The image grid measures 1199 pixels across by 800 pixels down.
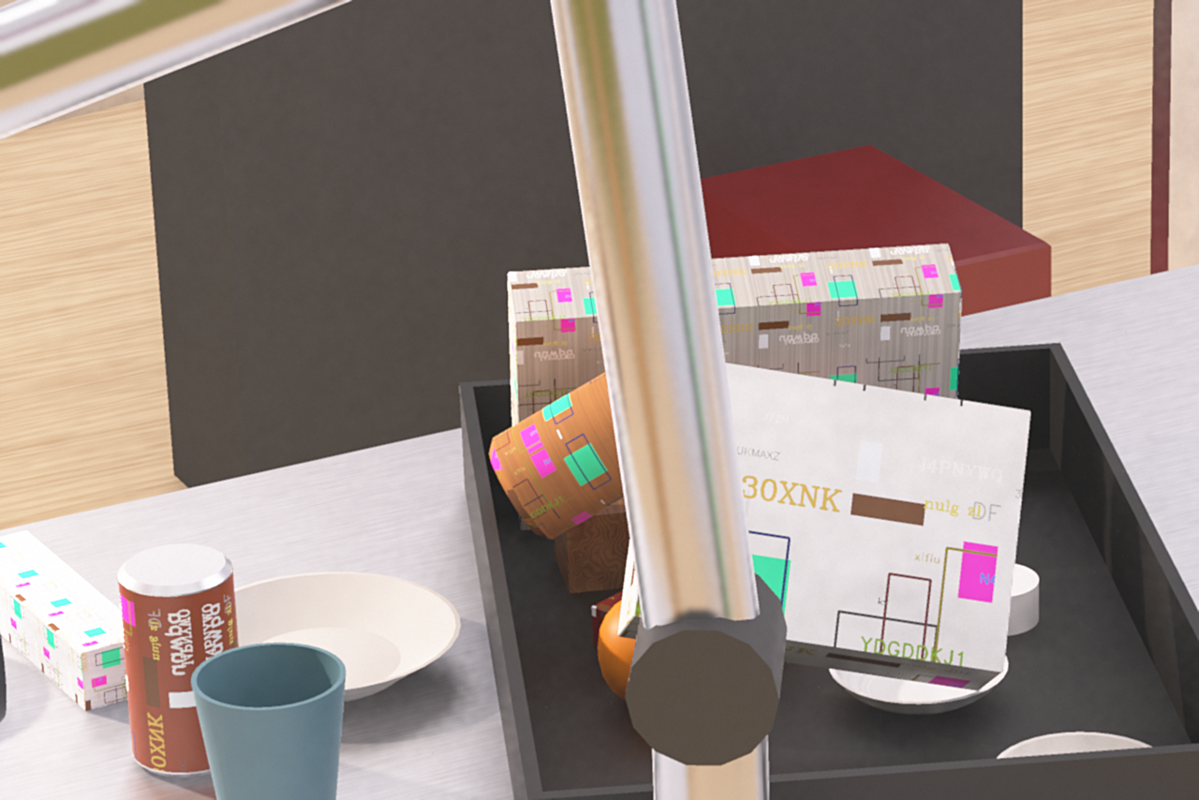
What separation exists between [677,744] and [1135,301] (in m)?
1.09

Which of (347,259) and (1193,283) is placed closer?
(1193,283)

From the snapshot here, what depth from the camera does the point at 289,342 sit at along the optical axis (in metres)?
4.30

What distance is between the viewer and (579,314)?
2.76 m

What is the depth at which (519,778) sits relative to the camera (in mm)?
2435

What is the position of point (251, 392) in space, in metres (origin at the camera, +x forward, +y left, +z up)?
(4.301, 0.338, 0.007)

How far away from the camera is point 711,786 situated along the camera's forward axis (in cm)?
222.2

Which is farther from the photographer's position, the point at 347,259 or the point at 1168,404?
the point at 347,259

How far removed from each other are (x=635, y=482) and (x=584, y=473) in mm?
520

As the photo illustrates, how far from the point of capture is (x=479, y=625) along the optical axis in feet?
8.98

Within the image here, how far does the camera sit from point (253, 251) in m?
4.25

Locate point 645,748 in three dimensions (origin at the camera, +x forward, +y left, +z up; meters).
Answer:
(2.566, -0.027, -0.202)

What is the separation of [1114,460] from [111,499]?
1917 millimetres

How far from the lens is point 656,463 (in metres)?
2.16

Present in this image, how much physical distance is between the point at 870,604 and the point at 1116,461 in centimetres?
30.0

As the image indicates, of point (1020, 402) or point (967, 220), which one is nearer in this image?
point (1020, 402)

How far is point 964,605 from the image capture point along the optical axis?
2.52 meters

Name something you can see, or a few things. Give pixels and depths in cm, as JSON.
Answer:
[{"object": "box", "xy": [61, 623], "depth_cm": 266.9}]
